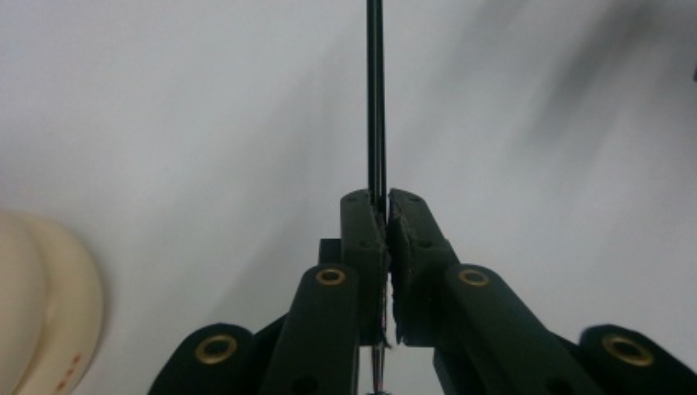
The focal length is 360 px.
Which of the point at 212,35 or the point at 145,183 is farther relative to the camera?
the point at 212,35

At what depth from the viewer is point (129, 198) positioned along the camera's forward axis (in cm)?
18.7

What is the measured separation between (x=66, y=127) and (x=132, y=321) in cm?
11.8

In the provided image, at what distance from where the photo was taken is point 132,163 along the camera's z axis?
0.19 m

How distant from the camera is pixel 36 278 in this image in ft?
0.43

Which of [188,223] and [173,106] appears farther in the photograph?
[173,106]

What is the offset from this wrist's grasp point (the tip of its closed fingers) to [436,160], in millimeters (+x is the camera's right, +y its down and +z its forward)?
(38, -28, 81)

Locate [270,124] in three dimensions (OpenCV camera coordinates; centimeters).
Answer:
(-4.4, -4.1, 20.1)

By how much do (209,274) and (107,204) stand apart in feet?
0.22

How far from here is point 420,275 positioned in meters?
0.08

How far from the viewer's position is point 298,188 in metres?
0.19

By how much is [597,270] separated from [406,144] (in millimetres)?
115

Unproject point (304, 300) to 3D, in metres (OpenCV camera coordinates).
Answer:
(-0.008, 0.019, 0.066)

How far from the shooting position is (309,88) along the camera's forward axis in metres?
0.21

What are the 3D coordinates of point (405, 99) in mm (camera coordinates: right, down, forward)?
(33, -57, 207)

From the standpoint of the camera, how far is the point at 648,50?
21.7cm

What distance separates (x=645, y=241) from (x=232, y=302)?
21.0 cm

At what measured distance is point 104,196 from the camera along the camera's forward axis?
18.8 centimetres

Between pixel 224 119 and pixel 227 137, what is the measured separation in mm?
12

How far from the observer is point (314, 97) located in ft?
0.68

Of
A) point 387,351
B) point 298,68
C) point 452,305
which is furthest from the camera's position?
point 298,68

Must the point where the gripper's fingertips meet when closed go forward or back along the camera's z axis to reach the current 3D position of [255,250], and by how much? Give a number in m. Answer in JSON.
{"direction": "forward", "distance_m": 0.065}

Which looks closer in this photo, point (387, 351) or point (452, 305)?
point (452, 305)

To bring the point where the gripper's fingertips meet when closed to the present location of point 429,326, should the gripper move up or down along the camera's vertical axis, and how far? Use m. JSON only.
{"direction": "down", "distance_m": 0.022}

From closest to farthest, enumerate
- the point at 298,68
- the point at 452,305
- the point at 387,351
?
the point at 452,305 → the point at 387,351 → the point at 298,68

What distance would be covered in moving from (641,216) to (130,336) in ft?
0.86

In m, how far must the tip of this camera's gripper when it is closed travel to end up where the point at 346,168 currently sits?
0.08
